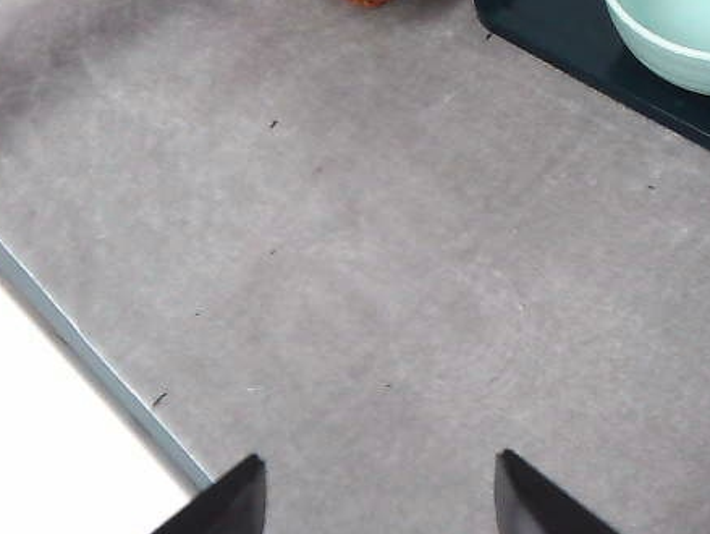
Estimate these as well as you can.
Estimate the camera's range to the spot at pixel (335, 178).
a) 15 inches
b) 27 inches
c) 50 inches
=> a)
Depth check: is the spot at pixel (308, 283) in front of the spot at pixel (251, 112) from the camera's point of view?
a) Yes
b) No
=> a)
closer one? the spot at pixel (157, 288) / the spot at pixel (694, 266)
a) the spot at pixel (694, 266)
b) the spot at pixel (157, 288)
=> a)
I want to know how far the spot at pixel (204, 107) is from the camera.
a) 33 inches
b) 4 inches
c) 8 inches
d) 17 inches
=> d)
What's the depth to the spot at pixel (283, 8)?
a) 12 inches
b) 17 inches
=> b)
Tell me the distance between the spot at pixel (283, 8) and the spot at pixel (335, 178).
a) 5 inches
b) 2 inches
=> a)
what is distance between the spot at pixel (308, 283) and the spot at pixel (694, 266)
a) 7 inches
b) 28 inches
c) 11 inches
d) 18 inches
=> a)
